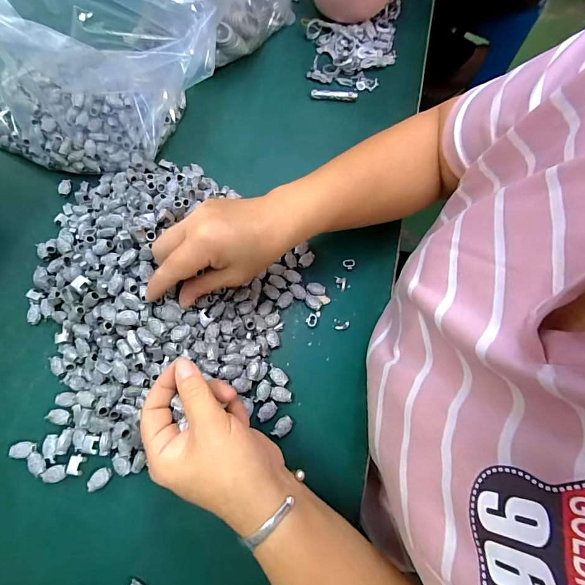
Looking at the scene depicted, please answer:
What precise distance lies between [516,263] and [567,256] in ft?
0.093

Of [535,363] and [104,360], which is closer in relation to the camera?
[535,363]

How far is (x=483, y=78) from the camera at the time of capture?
1.201 m

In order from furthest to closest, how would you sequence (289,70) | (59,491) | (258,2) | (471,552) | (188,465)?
1. (289,70)
2. (258,2)
3. (59,491)
4. (188,465)
5. (471,552)

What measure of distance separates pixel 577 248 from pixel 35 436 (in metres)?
0.412

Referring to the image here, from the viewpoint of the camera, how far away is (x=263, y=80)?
1.549ft

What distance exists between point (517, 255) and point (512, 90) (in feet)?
0.407

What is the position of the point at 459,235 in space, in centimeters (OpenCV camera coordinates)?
(11.3, -4.1, 25.7)

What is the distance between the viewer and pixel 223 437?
22.0cm

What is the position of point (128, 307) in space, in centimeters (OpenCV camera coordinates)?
(-14.3, 1.2, 29.0)

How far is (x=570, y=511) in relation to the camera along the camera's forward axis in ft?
0.498

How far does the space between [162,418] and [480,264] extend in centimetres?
23.5

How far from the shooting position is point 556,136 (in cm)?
22.2

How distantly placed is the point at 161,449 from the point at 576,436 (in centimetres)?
21.5

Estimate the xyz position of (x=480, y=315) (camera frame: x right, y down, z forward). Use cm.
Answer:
(11.2, 1.3, 23.0)

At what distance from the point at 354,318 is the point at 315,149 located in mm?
246

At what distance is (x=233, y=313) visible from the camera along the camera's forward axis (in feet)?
1.096

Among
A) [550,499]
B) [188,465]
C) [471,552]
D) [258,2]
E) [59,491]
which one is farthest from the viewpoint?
[258,2]

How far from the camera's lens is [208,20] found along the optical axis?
0.309 metres

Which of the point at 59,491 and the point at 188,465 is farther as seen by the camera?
the point at 59,491

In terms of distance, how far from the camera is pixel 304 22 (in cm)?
51.0

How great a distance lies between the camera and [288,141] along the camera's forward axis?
467 mm

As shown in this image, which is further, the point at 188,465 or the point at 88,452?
the point at 88,452
